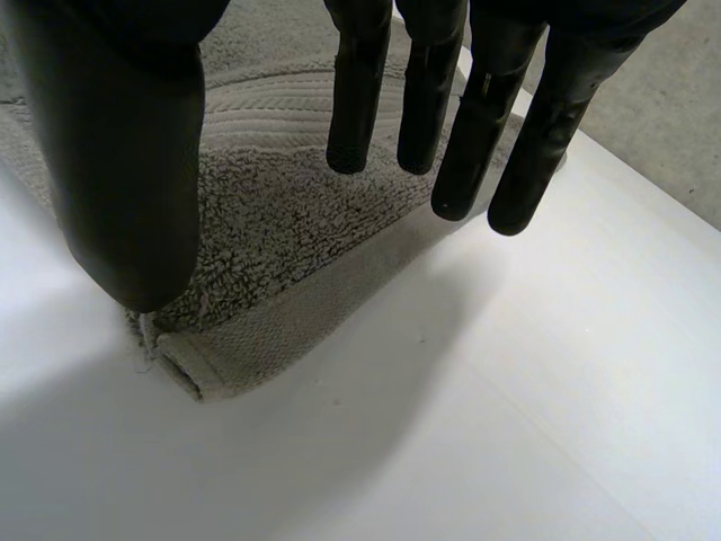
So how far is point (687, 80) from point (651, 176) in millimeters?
114mm
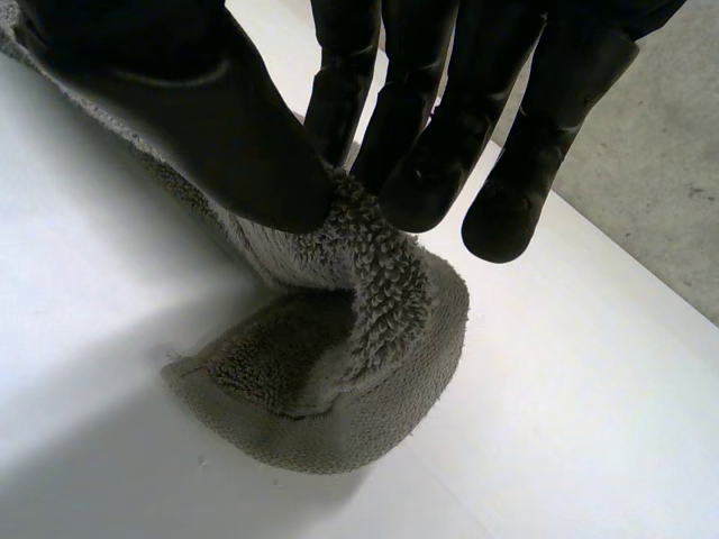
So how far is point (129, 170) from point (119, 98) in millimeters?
171mm
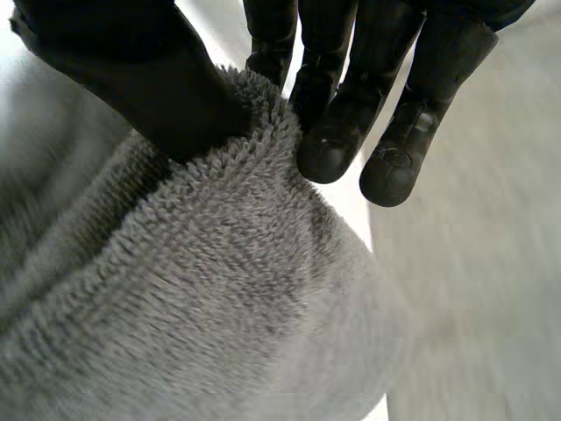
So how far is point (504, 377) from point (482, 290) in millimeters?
126mm
